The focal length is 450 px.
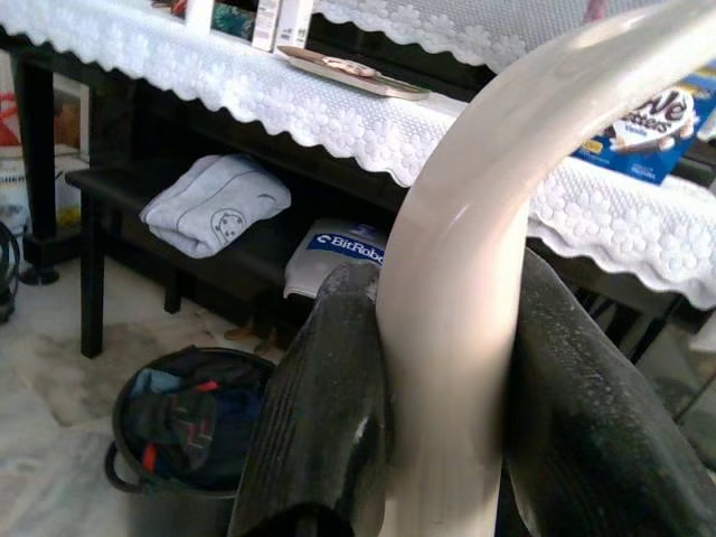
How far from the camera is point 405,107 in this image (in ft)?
2.13

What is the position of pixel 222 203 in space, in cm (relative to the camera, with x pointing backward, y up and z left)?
(-75.1, 9.8, 22.7)

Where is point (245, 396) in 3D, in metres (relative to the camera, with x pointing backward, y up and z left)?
(-0.710, -0.210, 0.179)

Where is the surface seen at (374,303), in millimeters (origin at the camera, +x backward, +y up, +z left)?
(-68, -6, -2)

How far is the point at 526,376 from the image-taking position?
0.06 meters

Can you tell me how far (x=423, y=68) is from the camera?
859mm

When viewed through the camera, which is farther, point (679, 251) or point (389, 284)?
point (679, 251)

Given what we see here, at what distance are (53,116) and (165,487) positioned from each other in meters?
0.90

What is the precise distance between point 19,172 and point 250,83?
30.38 inches

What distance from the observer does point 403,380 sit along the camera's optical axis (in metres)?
0.07

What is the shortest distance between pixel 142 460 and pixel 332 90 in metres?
0.58

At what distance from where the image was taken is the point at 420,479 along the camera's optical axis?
0.237 ft

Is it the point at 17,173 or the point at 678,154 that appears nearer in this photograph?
the point at 678,154

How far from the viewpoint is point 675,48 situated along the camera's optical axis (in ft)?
0.21

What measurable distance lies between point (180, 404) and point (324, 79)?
52.0 cm

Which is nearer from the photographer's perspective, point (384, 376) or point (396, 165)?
point (384, 376)

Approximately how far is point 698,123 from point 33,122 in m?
1.23

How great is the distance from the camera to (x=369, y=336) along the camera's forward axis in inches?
2.57

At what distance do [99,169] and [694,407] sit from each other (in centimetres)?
121.9

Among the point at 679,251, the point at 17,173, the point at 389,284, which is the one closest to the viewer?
the point at 389,284

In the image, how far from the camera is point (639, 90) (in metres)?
0.07

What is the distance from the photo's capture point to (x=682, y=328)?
594mm

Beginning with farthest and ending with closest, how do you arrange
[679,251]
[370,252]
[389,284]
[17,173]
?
[17,173], [370,252], [679,251], [389,284]
